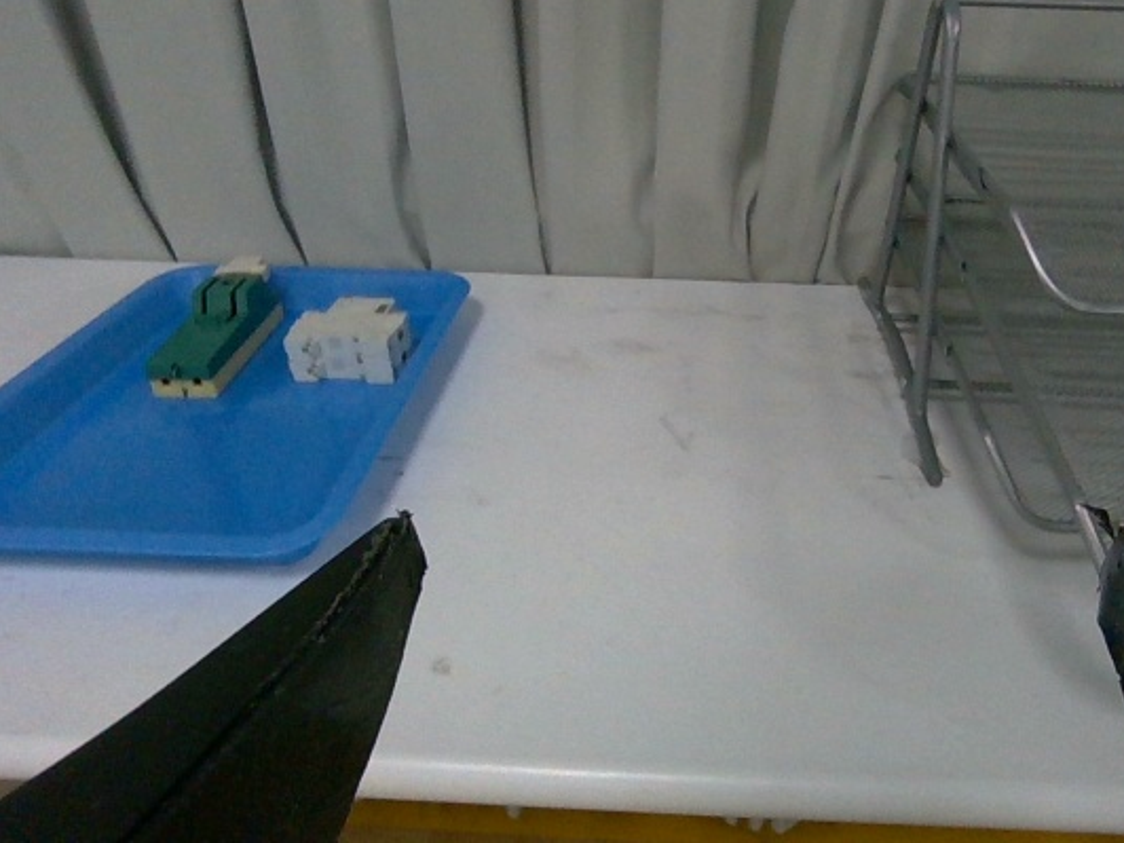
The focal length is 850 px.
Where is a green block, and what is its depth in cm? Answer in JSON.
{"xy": [208, 339], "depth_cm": 58.7}
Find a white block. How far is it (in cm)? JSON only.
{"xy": [347, 343], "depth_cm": 57.6}
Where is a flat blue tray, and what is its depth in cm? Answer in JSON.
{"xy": [125, 463], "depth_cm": 52.2}
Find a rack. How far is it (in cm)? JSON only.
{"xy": [928, 250], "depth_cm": 54.1}
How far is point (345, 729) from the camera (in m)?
0.083
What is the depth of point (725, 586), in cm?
44.6
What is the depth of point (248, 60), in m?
0.653
